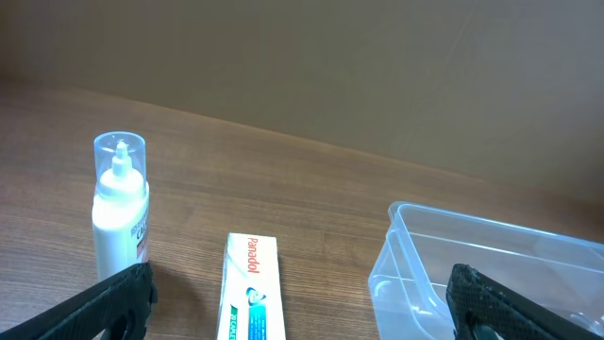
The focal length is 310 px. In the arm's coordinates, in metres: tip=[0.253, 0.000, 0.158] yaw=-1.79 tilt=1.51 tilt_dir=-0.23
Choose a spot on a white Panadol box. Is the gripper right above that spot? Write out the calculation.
White Panadol box: at (252, 288)
Spot straight below the gripper: below the picture
Offset right in the picture ≈ -0.007 m
Offset up in the picture ≈ 0.110 m
Picture right, in the arm's axes = (cos(yaw), sin(yaw)) = (cos(-1.79), sin(-1.79)) = (-0.217, -0.976)
Picture up, in the arm's axes = (-sin(yaw), cos(yaw)) = (0.976, -0.217)
Move = offset right × picture right + offset up × picture up = -0.007 × (-0.217, -0.976) + 0.110 × (0.976, -0.217) = (0.109, -0.017) m
New position = tip + move = (0.253, 0.000) + (0.109, -0.017) = (0.362, -0.017) m
Distance to move = √(0.109² + (-0.017)²) = 0.110 m
Lined up (within 0.02 m)? 0.110 ≥ 0.02, so no
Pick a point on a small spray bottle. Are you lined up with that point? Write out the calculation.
Small spray bottle: at (120, 209)
Spot straight below the gripper: below the picture
Offset right in the picture ≈ -0.104 m
Offset up in the picture ≈ 0.095 m
Picture right, in the arm's axes = (cos(yaw), sin(yaw)) = (cos(-1.79), sin(-1.79)) = (-0.217, -0.976)
Picture up, in the arm's axes = (-sin(yaw), cos(yaw)) = (0.976, -0.217)
Move = offset right × picture right + offset up × picture up = -0.104 × (-0.217, -0.976) + 0.095 × (0.976, -0.217) = (0.115, 0.081) m
New position = tip + move = (0.253, 0.000) + (0.115, 0.081) = (0.368, 0.081) m
Distance to move = √(0.115² + 0.081²) = 0.141 m
Lined up (within 0.02 m)? 0.141 ≥ 0.02, so no
